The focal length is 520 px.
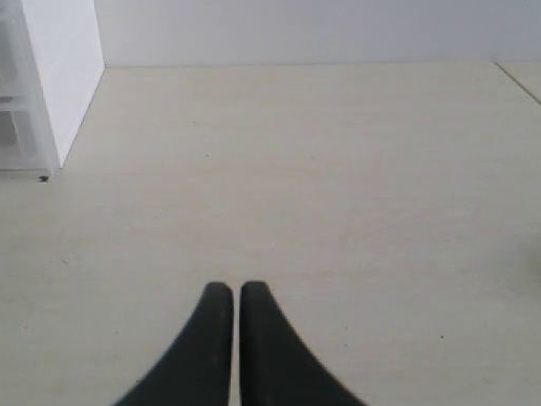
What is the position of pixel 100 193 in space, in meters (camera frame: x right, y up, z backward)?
(-0.148, 0.008, -0.444)

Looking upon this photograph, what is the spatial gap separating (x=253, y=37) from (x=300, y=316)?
0.413 meters

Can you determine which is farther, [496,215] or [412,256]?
[496,215]

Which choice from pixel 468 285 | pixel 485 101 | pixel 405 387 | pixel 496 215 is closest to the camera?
pixel 405 387

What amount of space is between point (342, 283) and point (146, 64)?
0.426m

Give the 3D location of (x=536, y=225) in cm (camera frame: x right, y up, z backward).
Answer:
(21.0, -1.7, -42.6)

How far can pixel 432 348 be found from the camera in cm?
32.8

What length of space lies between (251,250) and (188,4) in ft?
1.182

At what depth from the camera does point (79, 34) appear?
1.745 feet

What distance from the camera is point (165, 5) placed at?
0.609 metres

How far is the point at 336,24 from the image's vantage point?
640 mm

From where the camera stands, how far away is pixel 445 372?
1.032ft

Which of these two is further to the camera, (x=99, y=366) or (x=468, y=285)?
(x=468, y=285)

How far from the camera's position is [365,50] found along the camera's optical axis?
2.184 ft

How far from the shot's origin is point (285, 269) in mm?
377

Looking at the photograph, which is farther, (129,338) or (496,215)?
(496,215)

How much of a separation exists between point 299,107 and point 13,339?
377mm

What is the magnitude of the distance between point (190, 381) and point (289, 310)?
275 millimetres

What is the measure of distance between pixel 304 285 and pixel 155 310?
10.3 cm

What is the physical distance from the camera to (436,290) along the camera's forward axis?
367 millimetres

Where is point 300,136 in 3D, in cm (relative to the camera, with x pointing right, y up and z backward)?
(3.1, 6.8, -52.8)

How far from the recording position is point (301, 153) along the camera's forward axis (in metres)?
0.503

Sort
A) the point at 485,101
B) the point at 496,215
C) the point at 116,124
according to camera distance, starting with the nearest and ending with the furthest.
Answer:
1. the point at 496,215
2. the point at 116,124
3. the point at 485,101
